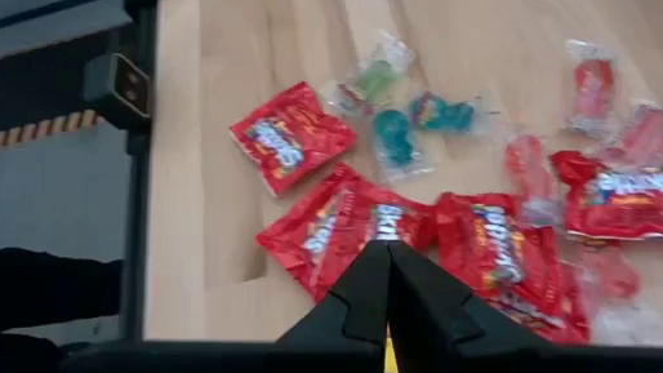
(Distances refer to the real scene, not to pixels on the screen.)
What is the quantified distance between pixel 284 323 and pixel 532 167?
0.612 ft

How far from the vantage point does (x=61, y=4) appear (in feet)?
6.205

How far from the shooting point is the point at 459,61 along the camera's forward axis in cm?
31.9

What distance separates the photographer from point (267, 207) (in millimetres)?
306

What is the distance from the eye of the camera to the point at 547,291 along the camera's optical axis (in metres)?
0.224

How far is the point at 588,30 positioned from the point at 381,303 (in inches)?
12.94

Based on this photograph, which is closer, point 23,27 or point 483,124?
point 483,124

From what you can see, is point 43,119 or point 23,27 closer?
point 43,119

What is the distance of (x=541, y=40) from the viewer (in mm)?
309

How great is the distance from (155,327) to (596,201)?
293 millimetres

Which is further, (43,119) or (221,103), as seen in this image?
(43,119)

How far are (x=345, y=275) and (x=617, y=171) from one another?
23.5cm

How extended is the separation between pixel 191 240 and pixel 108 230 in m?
1.176

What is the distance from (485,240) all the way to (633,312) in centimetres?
8.9

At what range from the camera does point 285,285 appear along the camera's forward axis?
27.8 cm

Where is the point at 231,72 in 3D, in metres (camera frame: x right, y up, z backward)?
(-0.087, 0.100, -0.367)

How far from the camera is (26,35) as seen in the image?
6.081 feet

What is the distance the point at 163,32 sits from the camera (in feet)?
1.340

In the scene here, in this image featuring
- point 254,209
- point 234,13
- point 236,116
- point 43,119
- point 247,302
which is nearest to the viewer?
point 247,302

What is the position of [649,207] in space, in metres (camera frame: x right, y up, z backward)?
(0.182, -0.012, -0.230)

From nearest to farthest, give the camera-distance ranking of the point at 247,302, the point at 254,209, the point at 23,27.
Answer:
the point at 247,302 → the point at 254,209 → the point at 23,27

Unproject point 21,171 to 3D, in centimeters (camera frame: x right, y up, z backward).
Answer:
(-110.6, 5.6, -151.4)

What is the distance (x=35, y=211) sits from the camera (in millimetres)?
1422
